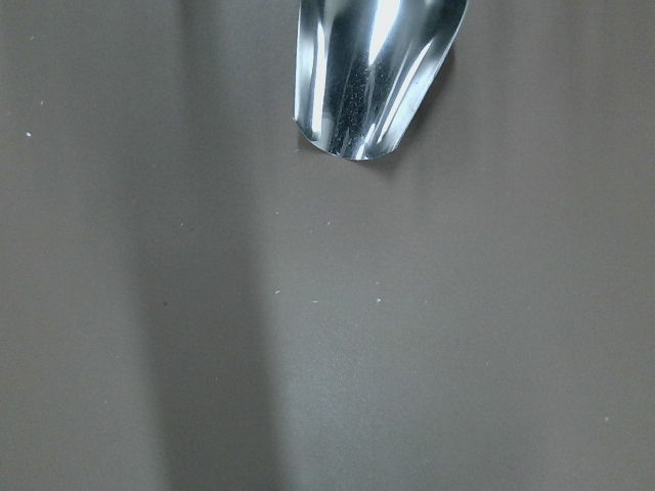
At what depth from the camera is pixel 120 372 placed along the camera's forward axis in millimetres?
339

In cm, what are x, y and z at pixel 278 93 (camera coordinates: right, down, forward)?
(-3.3, -10.0, 31.5)

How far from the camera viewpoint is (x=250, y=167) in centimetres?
32.1

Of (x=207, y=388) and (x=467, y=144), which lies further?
(x=207, y=388)

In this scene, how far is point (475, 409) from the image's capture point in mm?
339

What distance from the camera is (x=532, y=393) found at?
1.107ft

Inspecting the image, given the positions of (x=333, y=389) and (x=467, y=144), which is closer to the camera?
(x=467, y=144)

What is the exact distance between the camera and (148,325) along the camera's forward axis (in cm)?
33.5

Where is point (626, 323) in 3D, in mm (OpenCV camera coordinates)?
(209, 56, 330)

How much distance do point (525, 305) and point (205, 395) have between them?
236 millimetres

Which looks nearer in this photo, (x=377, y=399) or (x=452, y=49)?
(x=452, y=49)

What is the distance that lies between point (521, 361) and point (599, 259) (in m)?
0.09

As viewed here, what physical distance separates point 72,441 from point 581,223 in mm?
394

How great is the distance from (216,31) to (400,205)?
16.7cm

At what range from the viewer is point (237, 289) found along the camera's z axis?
0.33 metres

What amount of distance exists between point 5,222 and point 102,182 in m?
0.07

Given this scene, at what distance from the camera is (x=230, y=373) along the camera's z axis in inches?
13.32

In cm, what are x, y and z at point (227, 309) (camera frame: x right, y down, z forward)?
(-7.1, 4.6, 33.3)

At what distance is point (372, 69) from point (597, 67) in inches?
5.92

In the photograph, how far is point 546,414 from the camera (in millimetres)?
339

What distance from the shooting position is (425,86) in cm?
29.2
